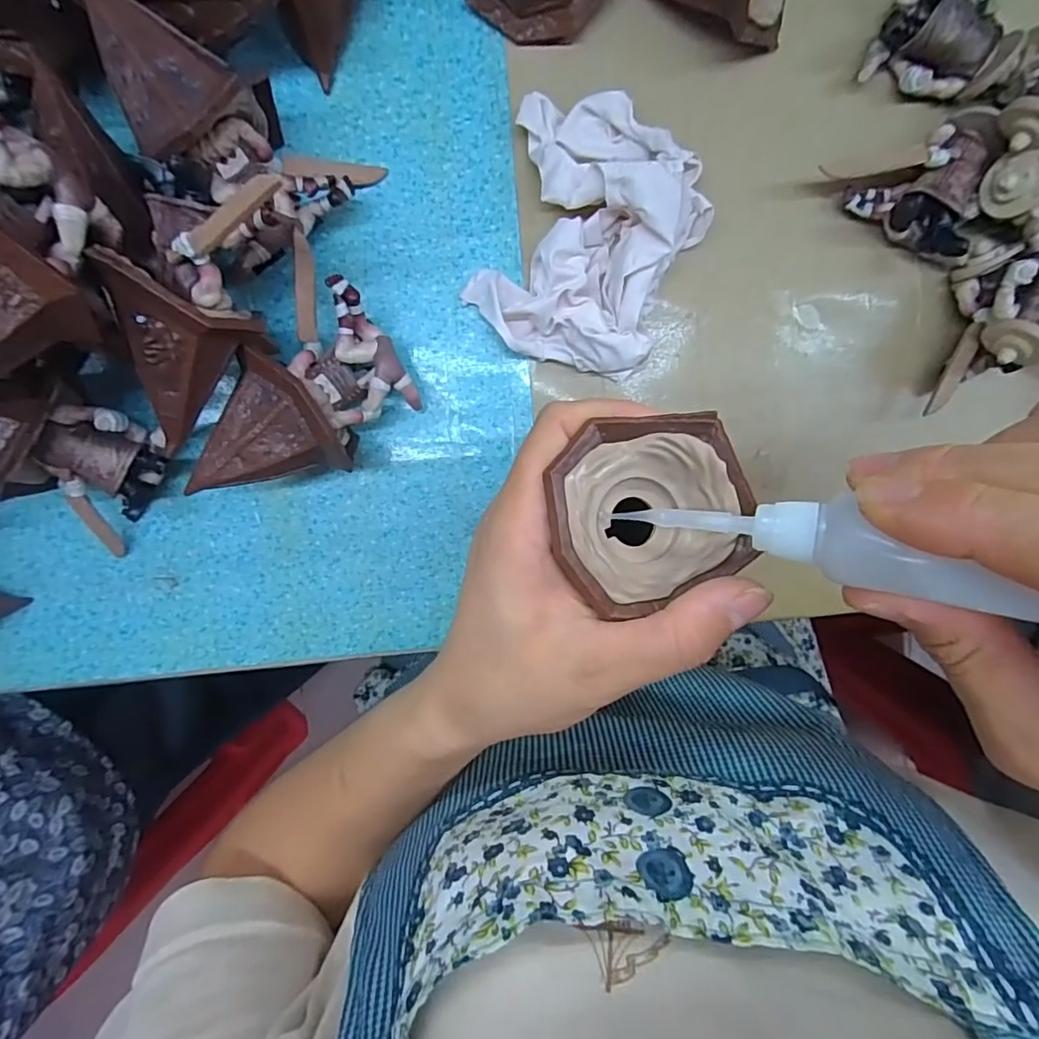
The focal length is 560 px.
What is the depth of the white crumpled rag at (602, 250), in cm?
25.4
